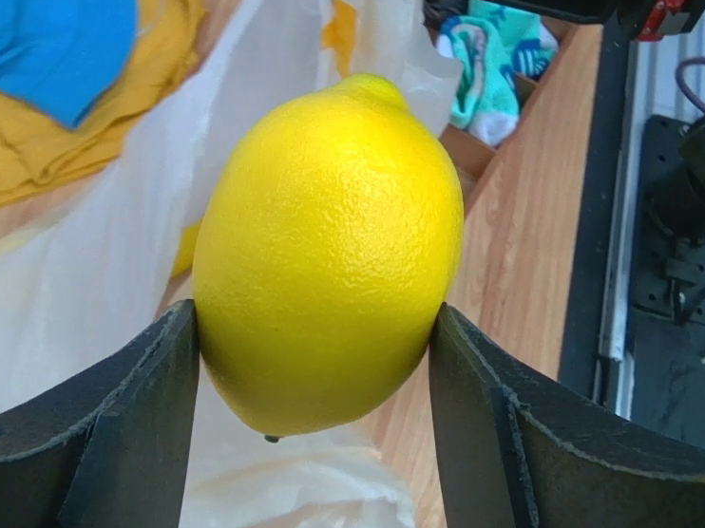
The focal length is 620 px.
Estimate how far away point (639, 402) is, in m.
0.481
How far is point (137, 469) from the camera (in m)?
0.091
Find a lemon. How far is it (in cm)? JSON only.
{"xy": [326, 253], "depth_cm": 12.4}
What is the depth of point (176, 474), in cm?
11.5
